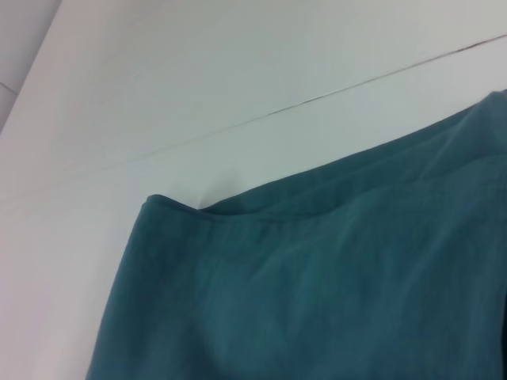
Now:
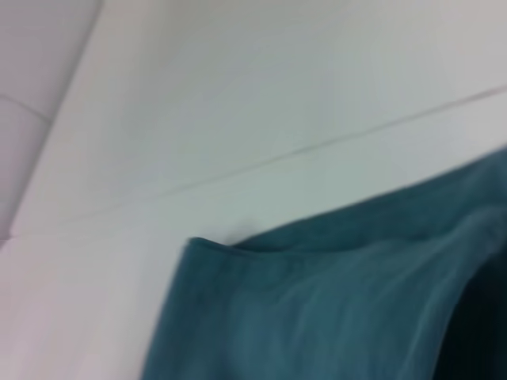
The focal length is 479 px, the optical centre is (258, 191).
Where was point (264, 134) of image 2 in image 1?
[237, 97]
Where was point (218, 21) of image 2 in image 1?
out of view
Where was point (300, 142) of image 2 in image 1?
[275, 103]
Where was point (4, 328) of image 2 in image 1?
out of view
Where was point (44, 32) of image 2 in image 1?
out of view
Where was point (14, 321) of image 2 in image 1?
out of view
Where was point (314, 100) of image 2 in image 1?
[289, 59]
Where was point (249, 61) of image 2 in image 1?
[222, 22]
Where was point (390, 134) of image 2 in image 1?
[369, 90]
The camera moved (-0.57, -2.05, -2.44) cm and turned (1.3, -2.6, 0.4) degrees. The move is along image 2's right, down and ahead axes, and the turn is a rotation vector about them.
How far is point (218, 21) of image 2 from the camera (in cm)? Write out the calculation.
Match in image 1: out of view, so can't triangulate
Depth by eye ≈ 61.8 cm
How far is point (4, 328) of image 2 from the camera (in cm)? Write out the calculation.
Match in image 1: out of view, so can't triangulate
Depth by eye ≈ 60.0 cm
